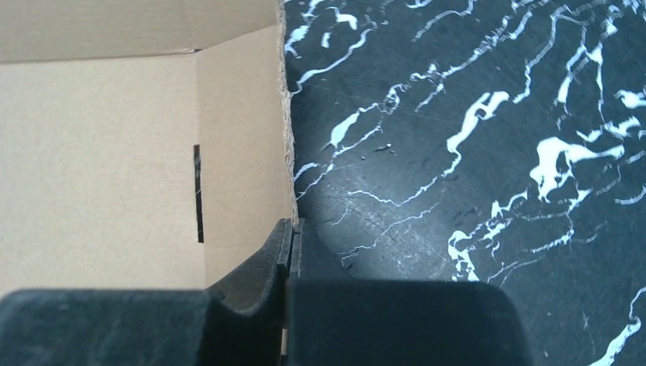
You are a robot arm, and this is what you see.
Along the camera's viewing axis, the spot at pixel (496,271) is 22.2 cm out.
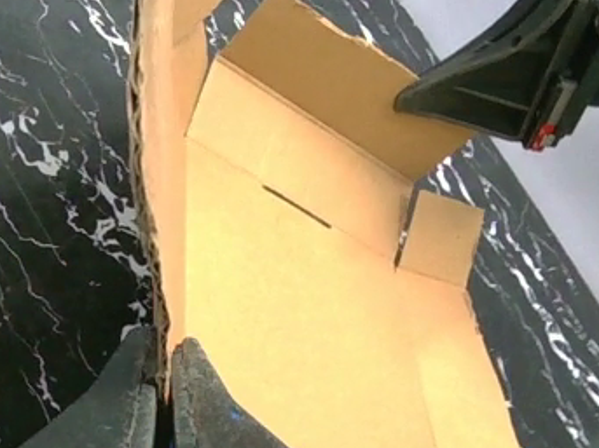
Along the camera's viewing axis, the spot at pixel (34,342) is 33.9 cm out.
